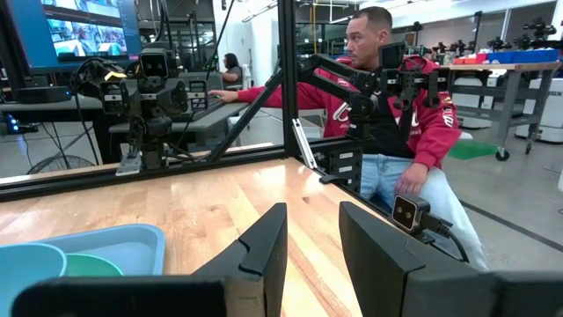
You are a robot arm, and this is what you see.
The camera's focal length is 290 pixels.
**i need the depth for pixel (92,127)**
41.0 in, roughly.

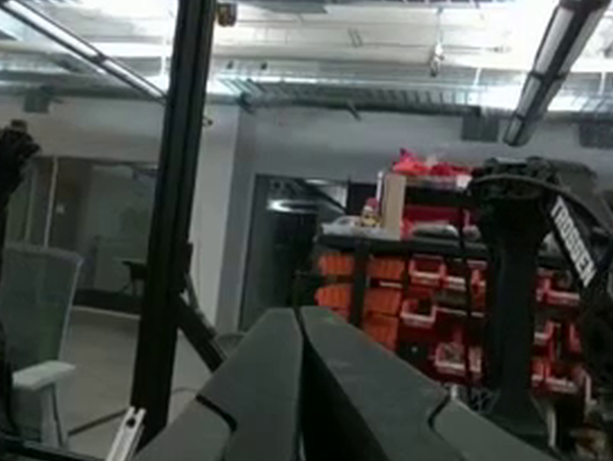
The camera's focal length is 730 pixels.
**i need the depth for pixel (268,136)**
223.5 in, roughly.

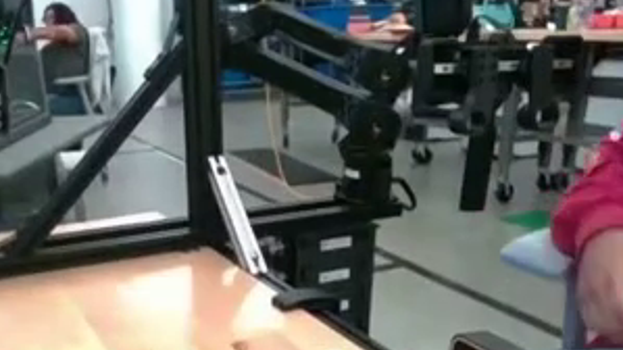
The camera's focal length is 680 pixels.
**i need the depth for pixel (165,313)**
24.2 in, roughly.

